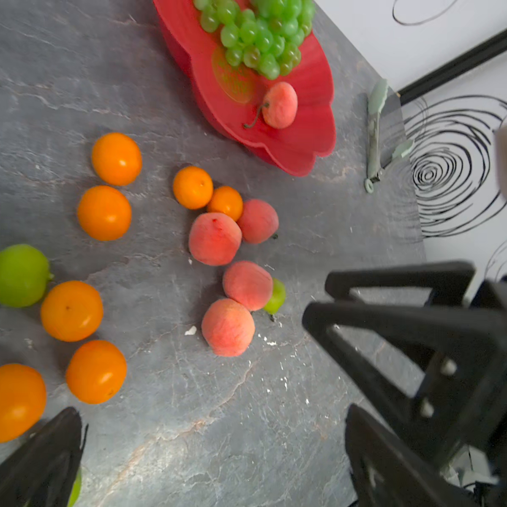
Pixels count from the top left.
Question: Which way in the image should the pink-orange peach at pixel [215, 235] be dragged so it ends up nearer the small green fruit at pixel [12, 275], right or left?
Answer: left

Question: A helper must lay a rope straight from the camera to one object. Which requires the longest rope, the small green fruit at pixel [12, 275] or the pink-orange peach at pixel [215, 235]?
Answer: the pink-orange peach

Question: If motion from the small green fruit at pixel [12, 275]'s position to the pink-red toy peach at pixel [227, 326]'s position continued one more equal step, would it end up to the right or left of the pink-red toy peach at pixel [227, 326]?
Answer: right

